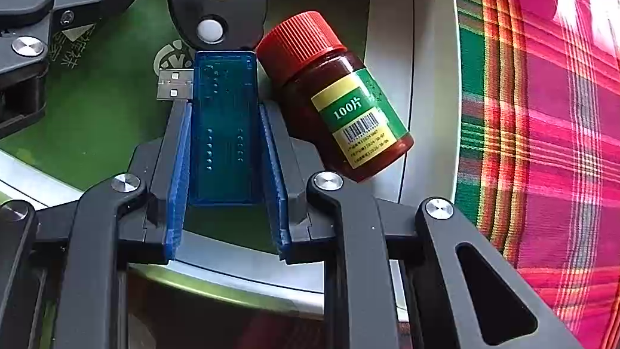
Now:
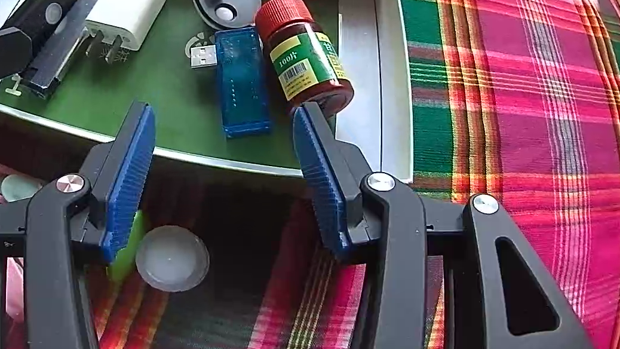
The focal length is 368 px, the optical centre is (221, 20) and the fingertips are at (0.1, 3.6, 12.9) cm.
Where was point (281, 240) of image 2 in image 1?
[239, 346]
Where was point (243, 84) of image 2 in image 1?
[226, 138]
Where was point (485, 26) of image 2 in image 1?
[531, 76]
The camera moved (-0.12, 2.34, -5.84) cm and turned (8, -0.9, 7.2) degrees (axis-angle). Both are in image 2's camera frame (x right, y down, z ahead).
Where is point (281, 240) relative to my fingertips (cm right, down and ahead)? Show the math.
In image 1: (239, 346)
Lens distortion: too large to triangulate
Estimated depth: about 13.1 cm
Right of the camera: about 2.5 cm
Down from the camera: about 9.1 cm
From the fingertips = (right, down, depth) - fingertips = (2.5, 9.1, 13.1) - (0.1, 3.6, 12.9) = (2.4, 5.5, 0.2) cm
If I closed now, would that point be between the fingertips? no
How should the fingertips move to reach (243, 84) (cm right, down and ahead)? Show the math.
In image 1: (226, 138)
Lens distortion: small
With the camera's turn undone = (226, 138) rotated by (-8, 0.9, -7.2) degrees = (251, 196)
Parallax in y = 196 - 84 = 112 px
Pixels from centre = 196 - 20 = 176 px
Depth = (focal length * move down - pixels from centre * move ahead) / parallax = (368 * 2.34 - 176 * (-5.84)) / 112 = (861.12 - (-1027.84)) / 112 = 1888.96 / 112 = 16.9 cm
Right of the camera = (x - centre x) * depth / focal length = (243 - 221) * 16.9 / 368 = 1.0 cm
Down from the camera = (y - centre y) * depth / focal length = (84 - 20) * 16.9 / 368 = 2.9 cm
From the fingertips = (right, down, depth) - fingertips = (1.0, 2.9, 16.9) - (0.1, 3.6, 12.9) = (0.9, -0.7, 4.0) cm
If I closed now, would that point be between the fingertips? no
